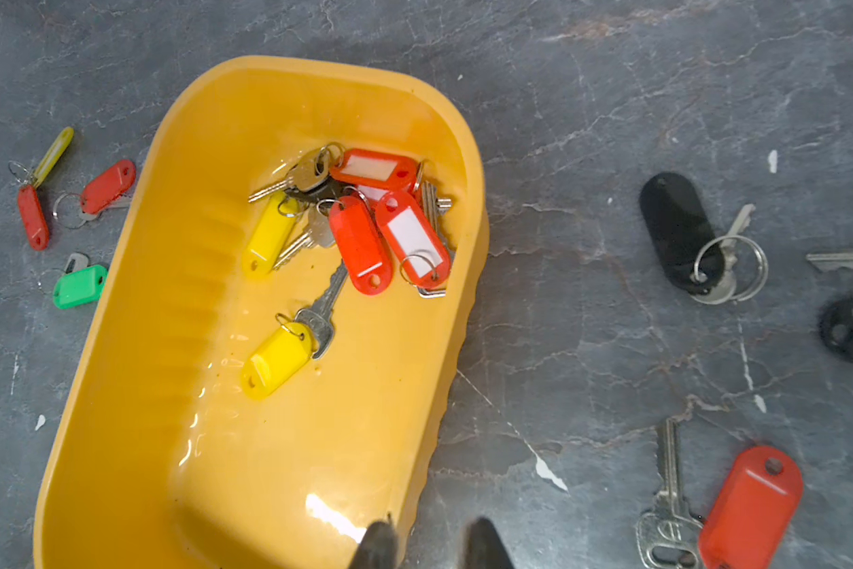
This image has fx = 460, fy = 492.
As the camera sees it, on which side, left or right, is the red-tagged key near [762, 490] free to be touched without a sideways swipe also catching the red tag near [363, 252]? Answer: right
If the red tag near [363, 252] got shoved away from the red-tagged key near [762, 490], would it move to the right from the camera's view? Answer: no
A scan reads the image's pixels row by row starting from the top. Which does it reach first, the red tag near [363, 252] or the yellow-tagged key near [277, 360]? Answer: the red tag
